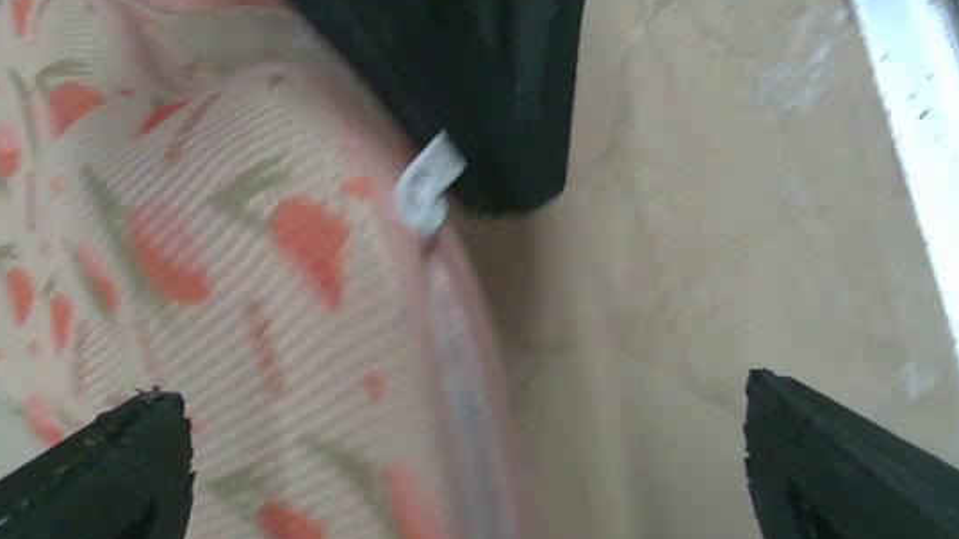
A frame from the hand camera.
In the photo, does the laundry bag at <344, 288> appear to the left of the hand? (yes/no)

yes

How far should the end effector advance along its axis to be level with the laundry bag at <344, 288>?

Around 2.8 cm to go.

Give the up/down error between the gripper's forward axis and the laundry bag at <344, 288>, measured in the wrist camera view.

About 0.4 cm up.

